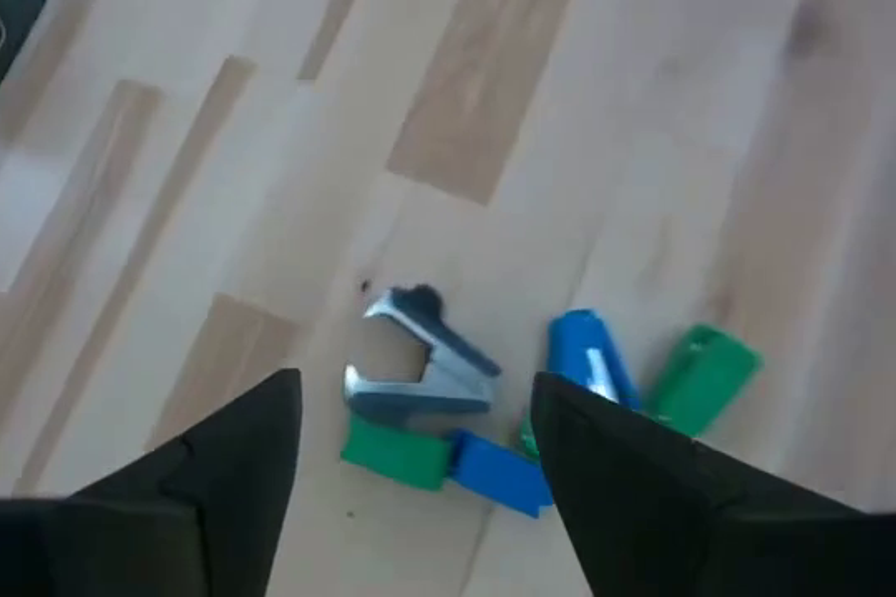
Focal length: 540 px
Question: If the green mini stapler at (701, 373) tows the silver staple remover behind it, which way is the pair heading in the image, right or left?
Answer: right

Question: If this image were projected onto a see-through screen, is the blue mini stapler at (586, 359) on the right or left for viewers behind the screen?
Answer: left

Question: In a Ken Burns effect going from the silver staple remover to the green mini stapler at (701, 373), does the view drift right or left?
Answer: right

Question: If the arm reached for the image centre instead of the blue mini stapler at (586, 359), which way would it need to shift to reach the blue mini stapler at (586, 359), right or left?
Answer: right

